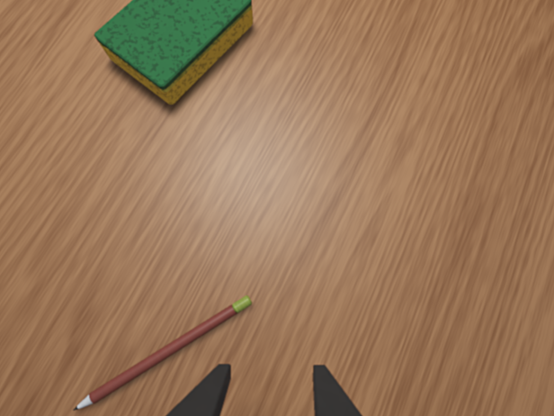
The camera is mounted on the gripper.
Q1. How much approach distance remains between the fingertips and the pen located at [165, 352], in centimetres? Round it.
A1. The pen located at [165, 352]: 8 cm.

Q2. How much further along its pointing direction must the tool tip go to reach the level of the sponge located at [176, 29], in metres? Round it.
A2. 0.15 m forward.

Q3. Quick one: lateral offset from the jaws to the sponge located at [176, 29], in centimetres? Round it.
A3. Best guess: 8 cm left.

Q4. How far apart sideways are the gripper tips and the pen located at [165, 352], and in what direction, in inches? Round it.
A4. It comes to 3 in left.

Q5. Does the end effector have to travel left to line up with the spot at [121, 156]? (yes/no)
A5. yes

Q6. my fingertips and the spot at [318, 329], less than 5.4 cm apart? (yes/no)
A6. no

